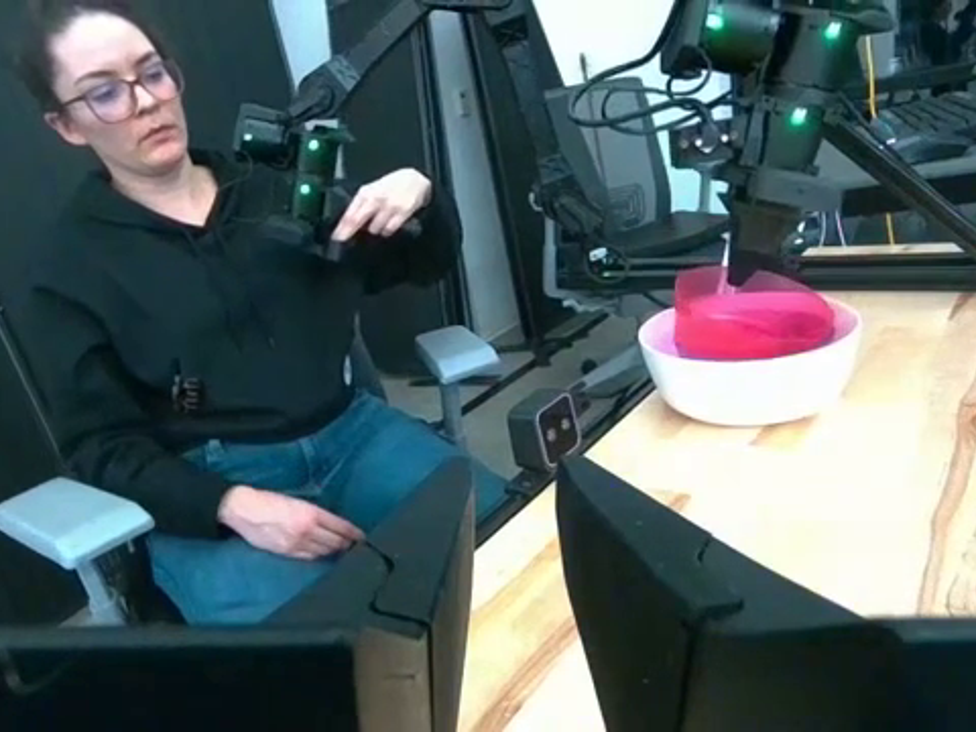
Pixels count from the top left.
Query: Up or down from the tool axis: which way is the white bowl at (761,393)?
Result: down
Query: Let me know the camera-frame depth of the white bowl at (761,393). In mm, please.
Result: 456
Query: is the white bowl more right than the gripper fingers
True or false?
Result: true
